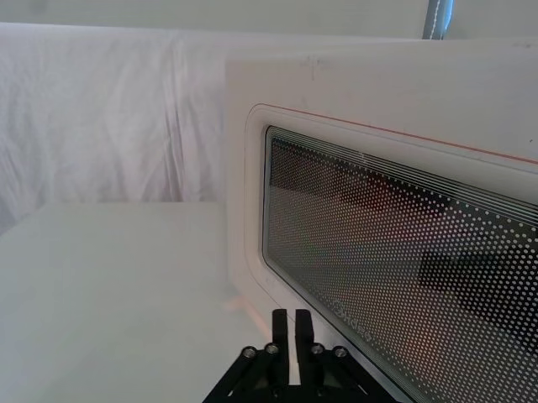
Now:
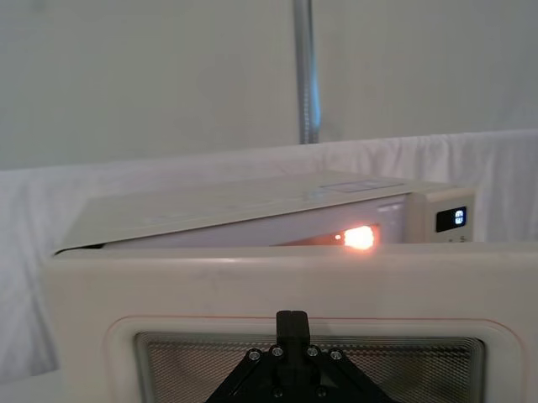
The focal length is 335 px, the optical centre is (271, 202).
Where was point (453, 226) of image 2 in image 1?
out of view
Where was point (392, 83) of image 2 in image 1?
out of view
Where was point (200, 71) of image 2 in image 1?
out of view
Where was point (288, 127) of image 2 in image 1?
[413, 25]
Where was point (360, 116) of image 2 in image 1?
[501, 20]
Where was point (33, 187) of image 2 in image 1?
[179, 44]
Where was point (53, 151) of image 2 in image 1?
[187, 24]
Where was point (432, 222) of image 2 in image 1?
out of view
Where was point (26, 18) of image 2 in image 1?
out of view
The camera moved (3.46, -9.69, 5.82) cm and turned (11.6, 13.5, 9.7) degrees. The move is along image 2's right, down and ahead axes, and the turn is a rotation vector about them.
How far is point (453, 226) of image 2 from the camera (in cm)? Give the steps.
In image 1: out of view, so can't triangulate
Depth ≈ 38.6 cm
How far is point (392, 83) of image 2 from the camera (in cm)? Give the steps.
In image 1: out of view, so can't triangulate
Depth ≈ 98.1 cm
